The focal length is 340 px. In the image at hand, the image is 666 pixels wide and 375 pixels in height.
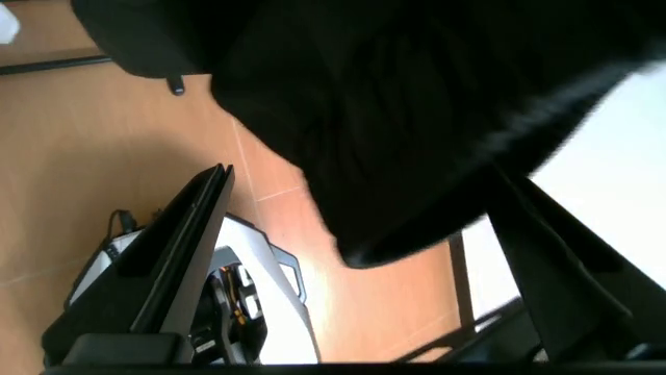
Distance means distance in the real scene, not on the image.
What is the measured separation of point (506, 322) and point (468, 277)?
4.207ft

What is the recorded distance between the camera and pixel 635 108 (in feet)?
2.829

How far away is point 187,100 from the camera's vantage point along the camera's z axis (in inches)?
40.14

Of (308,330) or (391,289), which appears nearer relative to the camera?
(308,330)

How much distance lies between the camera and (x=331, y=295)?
1.303 m

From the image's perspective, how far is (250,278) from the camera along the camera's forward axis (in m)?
0.958

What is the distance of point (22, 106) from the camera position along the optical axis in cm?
84.4

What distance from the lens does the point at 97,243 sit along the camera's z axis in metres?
0.941

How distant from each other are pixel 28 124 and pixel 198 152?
16.14 inches

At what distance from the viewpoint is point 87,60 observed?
2.905ft

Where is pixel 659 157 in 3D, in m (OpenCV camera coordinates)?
(0.828, -0.074, 0.848)

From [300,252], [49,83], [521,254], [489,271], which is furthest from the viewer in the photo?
[489,271]

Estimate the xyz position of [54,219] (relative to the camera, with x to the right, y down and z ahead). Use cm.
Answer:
(-73.3, 8.5, 89.3)

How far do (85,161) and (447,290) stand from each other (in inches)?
59.50

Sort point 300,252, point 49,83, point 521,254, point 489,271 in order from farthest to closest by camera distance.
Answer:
point 489,271 > point 300,252 > point 49,83 > point 521,254

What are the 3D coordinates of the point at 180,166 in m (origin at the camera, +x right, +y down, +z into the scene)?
(-0.453, -0.065, 1.025)

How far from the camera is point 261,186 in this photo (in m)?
1.146

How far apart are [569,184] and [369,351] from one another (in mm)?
973

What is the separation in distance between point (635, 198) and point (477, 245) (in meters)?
0.613

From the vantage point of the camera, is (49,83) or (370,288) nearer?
(49,83)

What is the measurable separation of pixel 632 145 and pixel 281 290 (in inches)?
39.73

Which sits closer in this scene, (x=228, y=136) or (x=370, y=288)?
(x=228, y=136)

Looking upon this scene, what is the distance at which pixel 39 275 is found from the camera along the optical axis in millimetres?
887
